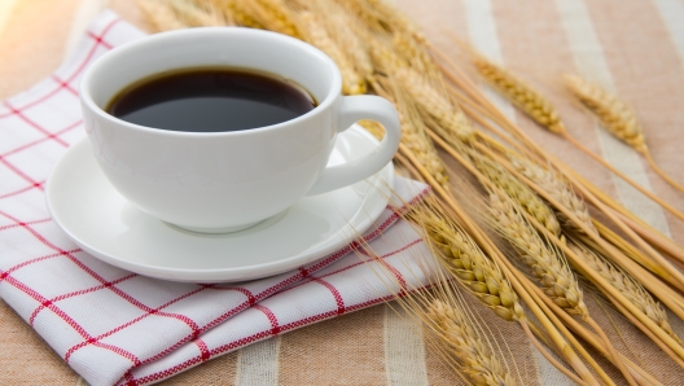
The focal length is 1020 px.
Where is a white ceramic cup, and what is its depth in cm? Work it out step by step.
Location: (228, 157)
Opposite edges: (86, 128), (399, 136)
Size in the image = sqrt((399 - 86)^2 + (136 - 128)^2) = 313 px
Real size: about 12.3 cm
Depth = focal length * real size / size in the image = 1020 * 12.3 / 313 = 40.1 cm
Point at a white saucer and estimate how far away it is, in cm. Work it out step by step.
Location: (201, 250)
Opposite edges: (58, 224), (380, 214)
Size in the image = sqrt((380 - 58)^2 + (224 - 214)^2) = 322 px
Real size: about 13.2 cm
Depth = focal length * real size / size in the image = 1020 * 13.2 / 322 = 41.8 cm
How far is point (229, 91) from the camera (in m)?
0.45
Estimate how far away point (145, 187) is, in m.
0.40
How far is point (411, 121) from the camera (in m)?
0.51
